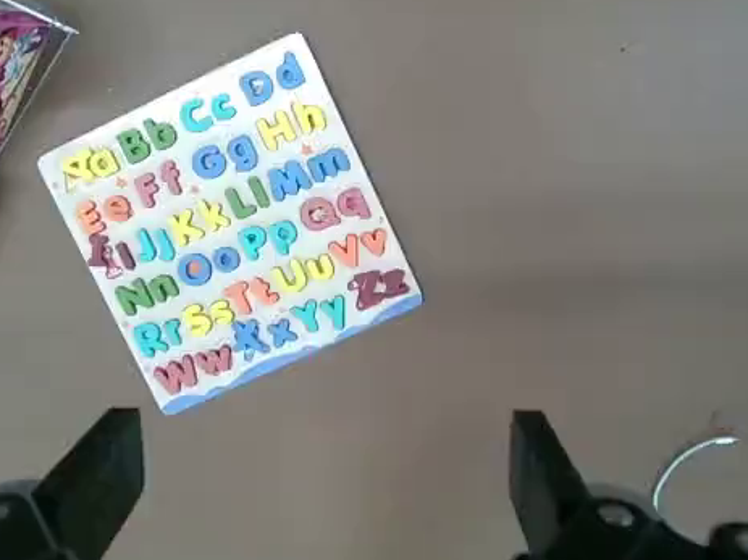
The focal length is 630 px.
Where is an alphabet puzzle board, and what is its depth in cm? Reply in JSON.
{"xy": [222, 208], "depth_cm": 63.4}
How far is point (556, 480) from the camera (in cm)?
10.8
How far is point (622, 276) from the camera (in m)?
0.645
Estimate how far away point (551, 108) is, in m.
0.627
